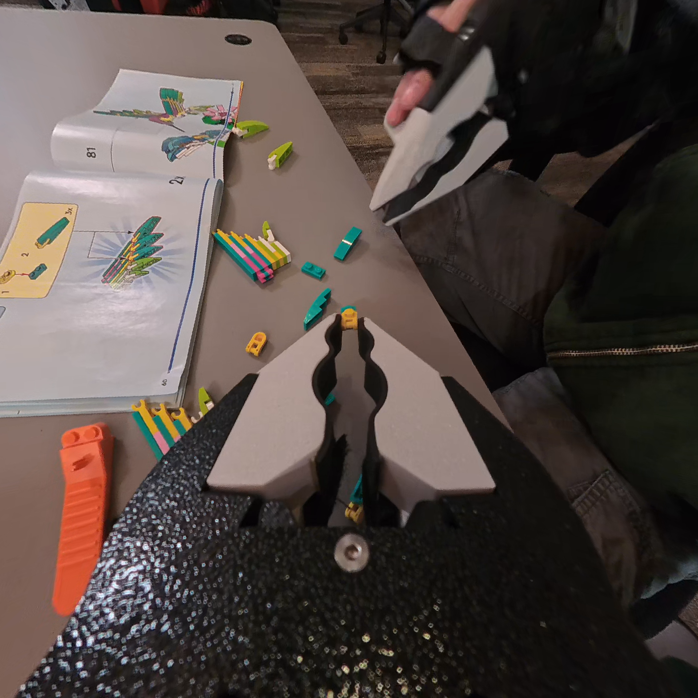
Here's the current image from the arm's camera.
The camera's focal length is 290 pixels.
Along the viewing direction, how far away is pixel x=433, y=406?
8.4 cm.
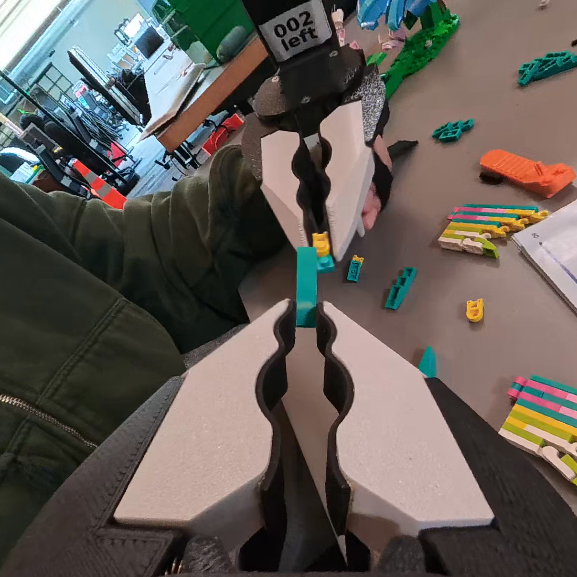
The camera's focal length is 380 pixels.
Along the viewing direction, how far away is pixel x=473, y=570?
5.0 cm.
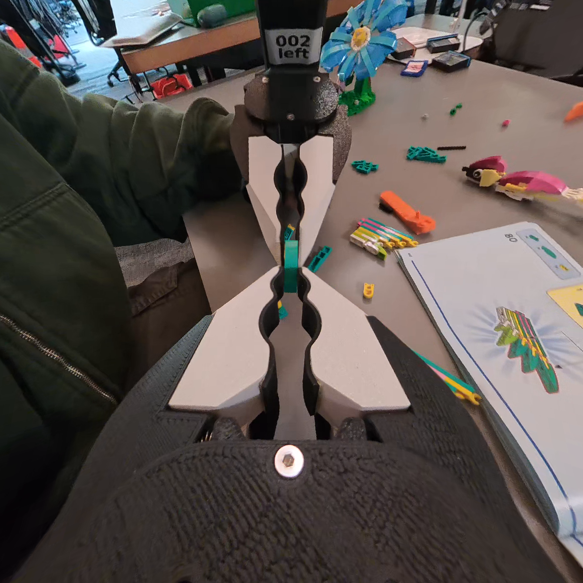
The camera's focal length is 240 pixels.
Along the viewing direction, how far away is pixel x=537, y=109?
33.3 cm.
